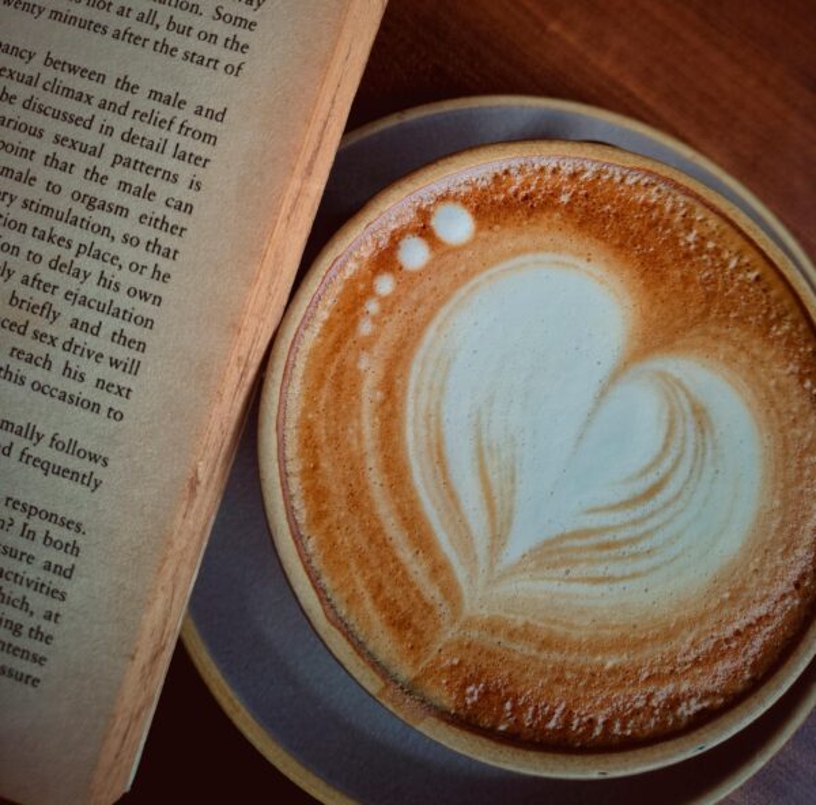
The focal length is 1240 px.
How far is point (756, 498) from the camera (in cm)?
19.6
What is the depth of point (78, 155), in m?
0.185
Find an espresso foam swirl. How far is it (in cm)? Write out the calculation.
Position in the image: (574, 448)
Opposite edges: (435, 320), (710, 575)
Size in the image = √((710 - 435)² + (575 - 320)²) = 375 px
Real size ≈ 5.9 cm
Depth = focal length · real size / size in the image = 1240 · 5.9 / 375 = 19.5 cm
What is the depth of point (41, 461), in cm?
18.5
